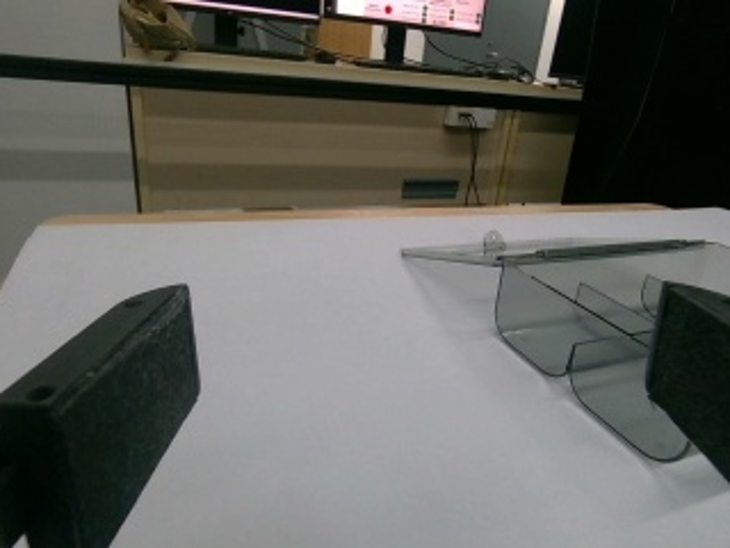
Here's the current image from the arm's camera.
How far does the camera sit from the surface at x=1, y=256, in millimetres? 1236
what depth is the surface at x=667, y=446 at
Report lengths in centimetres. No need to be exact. 19
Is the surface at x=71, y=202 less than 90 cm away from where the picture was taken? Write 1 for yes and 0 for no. 0
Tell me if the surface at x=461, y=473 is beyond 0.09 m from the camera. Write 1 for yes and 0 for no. 1
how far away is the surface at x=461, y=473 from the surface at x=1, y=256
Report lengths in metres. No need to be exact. 1.42
